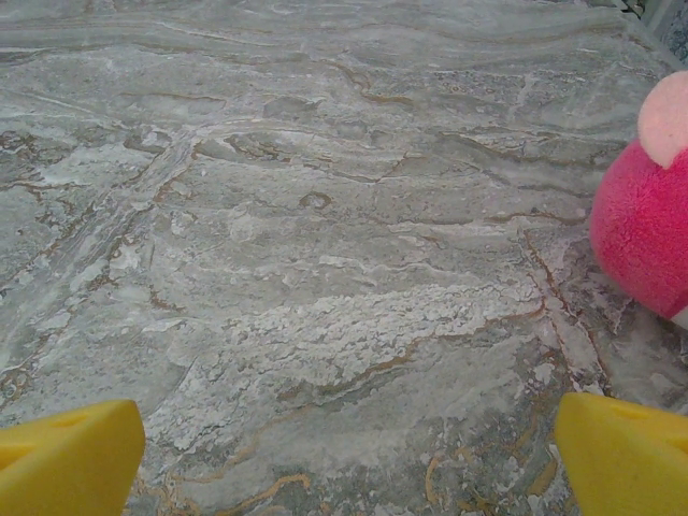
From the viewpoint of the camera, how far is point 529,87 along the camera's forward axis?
10.05 inches

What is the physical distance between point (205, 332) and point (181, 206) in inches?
2.76

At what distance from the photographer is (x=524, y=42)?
0.288 m

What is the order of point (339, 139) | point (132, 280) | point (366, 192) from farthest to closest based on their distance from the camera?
point (339, 139)
point (366, 192)
point (132, 280)

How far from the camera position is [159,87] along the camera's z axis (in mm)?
259

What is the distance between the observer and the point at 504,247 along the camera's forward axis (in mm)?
182

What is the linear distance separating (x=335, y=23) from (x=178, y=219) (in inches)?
8.05

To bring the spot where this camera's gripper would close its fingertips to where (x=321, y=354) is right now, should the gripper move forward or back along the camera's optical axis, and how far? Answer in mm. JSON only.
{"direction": "forward", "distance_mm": 60}

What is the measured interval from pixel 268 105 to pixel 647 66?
0.245 meters

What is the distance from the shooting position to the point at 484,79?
0.261m

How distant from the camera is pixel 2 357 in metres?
0.154

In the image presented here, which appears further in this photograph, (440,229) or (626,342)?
(440,229)

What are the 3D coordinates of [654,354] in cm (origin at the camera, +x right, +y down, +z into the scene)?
(11.3, 3.5, 15.2)

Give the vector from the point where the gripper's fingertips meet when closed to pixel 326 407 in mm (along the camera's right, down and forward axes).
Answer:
(-8, 15, 49)

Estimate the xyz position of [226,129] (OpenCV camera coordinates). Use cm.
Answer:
(-6.6, -7.2, 23.3)

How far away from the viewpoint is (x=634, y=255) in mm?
140

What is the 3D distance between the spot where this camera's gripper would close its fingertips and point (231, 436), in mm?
62

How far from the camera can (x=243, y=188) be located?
20.5cm

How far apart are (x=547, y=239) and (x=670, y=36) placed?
300mm

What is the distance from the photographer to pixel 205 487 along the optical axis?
0.420 ft

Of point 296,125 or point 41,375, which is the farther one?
point 296,125

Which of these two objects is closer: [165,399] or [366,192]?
[165,399]

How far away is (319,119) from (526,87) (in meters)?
0.129

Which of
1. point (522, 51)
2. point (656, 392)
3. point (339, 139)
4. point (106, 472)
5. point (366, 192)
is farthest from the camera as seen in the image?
point (522, 51)

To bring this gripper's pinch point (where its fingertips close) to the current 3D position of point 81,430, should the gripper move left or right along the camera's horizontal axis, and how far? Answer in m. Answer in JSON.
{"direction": "left", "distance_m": 0.049}

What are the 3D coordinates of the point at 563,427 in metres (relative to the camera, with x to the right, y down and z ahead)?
(0.048, 0.037, 0.092)
